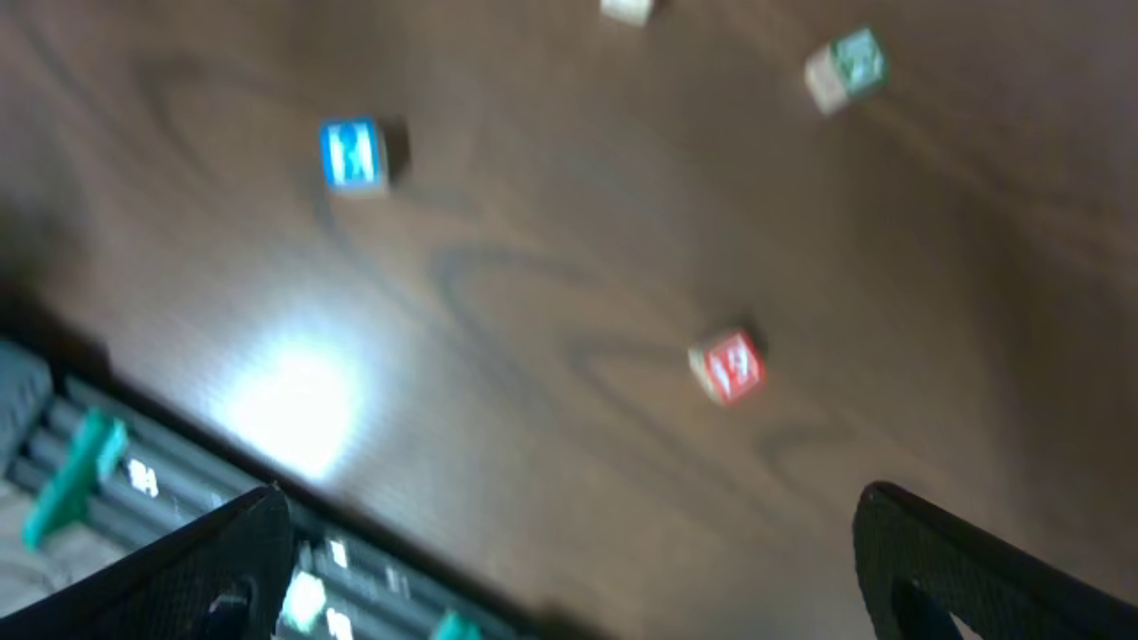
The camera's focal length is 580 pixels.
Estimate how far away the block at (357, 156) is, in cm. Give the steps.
Actual size ≈ 3.4 cm
Edges: (322, 160), (384, 154)
Size in the image = √((384 - 322)² + (160 - 154)²) = 62 px
Depth = focal length · actual size / size in the image = 580 · 3.4 / 62 = 31.8 cm
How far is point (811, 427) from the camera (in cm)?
37.6
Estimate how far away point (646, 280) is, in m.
0.37
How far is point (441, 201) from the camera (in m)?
0.36
